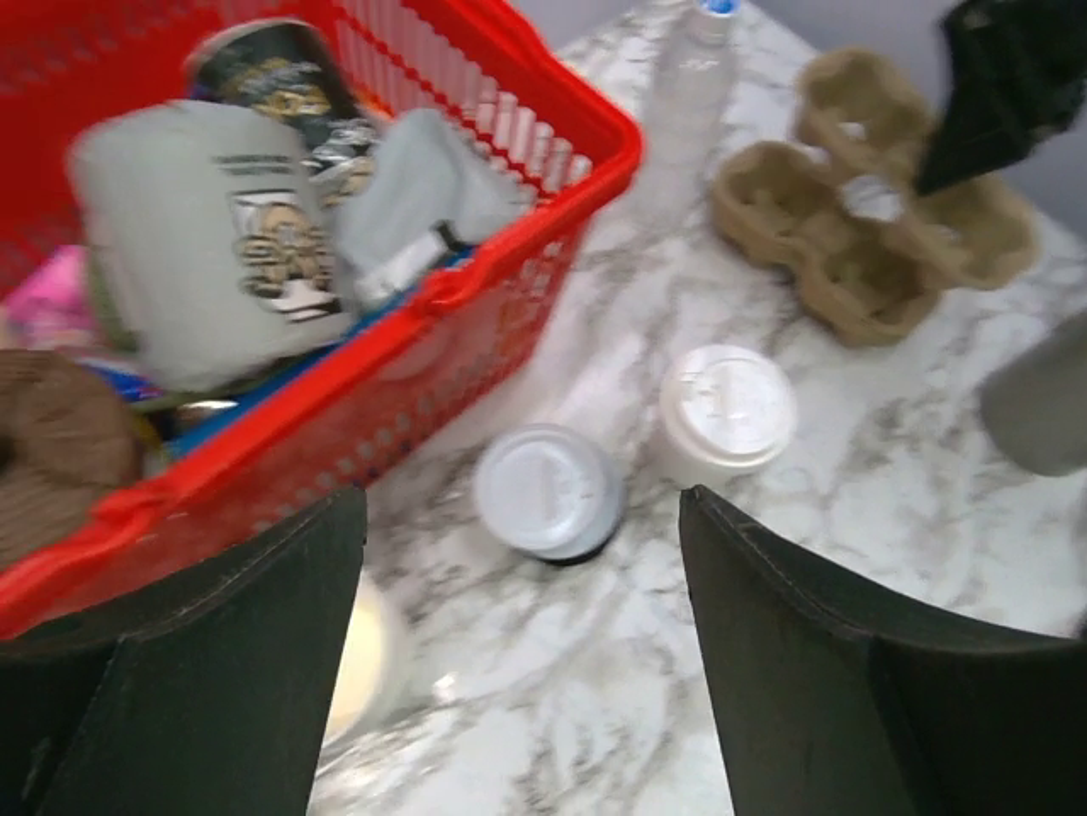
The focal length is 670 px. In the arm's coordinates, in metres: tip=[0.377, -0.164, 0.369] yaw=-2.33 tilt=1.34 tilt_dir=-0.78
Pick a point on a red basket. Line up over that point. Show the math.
Red basket: pixel (597, 118)
Where the gripper would land: (496, 670)
Error right in the image: about 0.041 m
Error up in the image: about 0.251 m
Image right, in the arm's axes = (cos(yaw), sin(yaw)) = (cos(-2.33), sin(-2.33)) = (-0.688, -0.725)
Image up, in the arm's axes = (-sin(yaw), cos(yaw)) = (0.725, -0.688)
Move = error right * image right + error up * image up = 0.041 * (-0.688, -0.725) + 0.251 * (0.725, -0.688) = (0.154, -0.202) m
New position = tip + move = (0.377, -0.164) + (0.154, -0.202) = (0.531, -0.366) m
Length of the move = sqrt(0.154^2 + (-0.202)^2) = 0.254 m
Already lined up (within 0.02 m)? 0.254 >= 0.02, so no
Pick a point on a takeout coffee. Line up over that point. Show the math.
Takeout coffee: pixel (727, 408)
Where the gripper would land: (496, 670)
Error right in the image: about 0.140 m
Error up in the image: about 0.146 m
Image right, in the arm's axes = (cos(yaw), sin(yaw)) = (cos(-2.33), sin(-2.33)) = (-0.688, -0.725)
Image up, in the arm's axes = (-sin(yaw), cos(yaw)) = (0.725, -0.688)
Move = error right * image right + error up * image up = 0.140 * (-0.688, -0.725) + 0.146 * (0.725, -0.688) = (0.010, -0.202) m
New position = tip + move = (0.377, -0.164) + (0.010, -0.202) = (0.387, -0.366) m
Length of the move = sqrt(0.010^2 + (-0.202)^2) = 0.202 m
Already lined up (within 0.02 m)? 0.202 >= 0.02, so no
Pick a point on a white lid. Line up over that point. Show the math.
White lid: pixel (547, 495)
Where the gripper would land: (496, 670)
Error right in the image: about 0.032 m
Error up in the image: about 0.113 m
Image right, in the arm's axes = (cos(yaw), sin(yaw)) = (cos(-2.33), sin(-2.33)) = (-0.688, -0.725)
Image up, in the arm's axes = (-sin(yaw), cos(yaw)) = (0.725, -0.688)
Move = error right * image right + error up * image up = 0.032 * (-0.688, -0.725) + 0.113 * (0.725, -0.688) = (0.060, -0.101) m
New position = tip + move = (0.377, -0.164) + (0.060, -0.101) = (0.437, -0.265) m
Length of the move = sqrt(0.060^2 + (-0.101)^2) = 0.117 m
Already lined up (within 0.02 m)? 0.117 >= 0.02, so no
